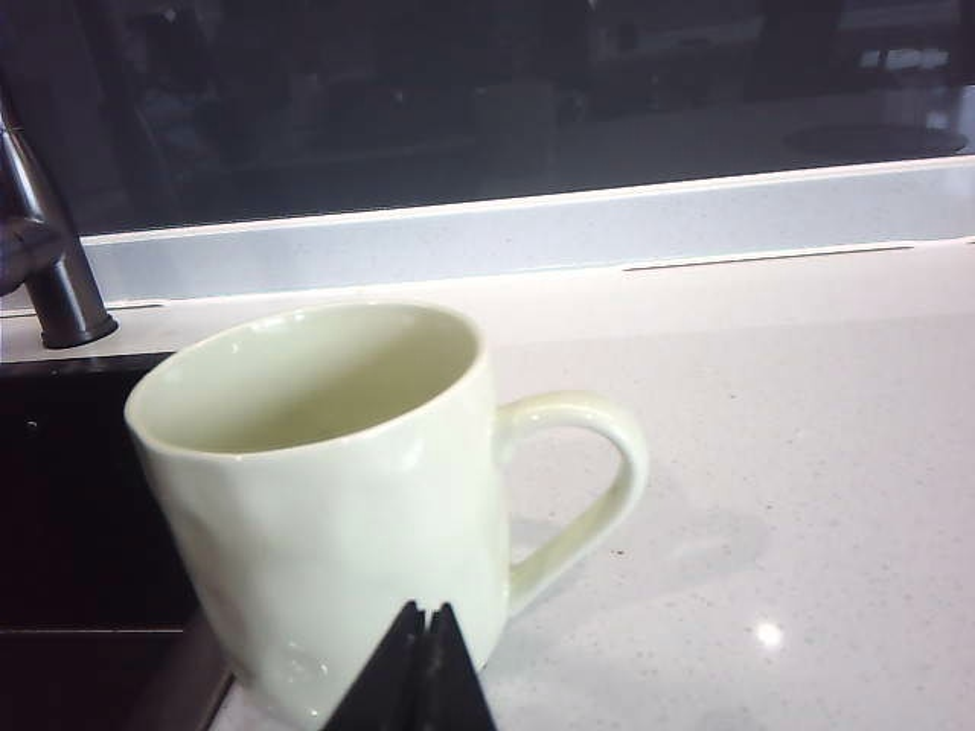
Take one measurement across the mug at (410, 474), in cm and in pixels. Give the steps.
Real span ≈ 10.4 cm
Edge pixels: (187, 569), (595, 396)
Apparent span = √((595 - 187)² + (569 - 396)²) = 443 px
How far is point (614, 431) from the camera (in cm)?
16.8
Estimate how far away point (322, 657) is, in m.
0.162
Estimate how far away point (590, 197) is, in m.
0.480
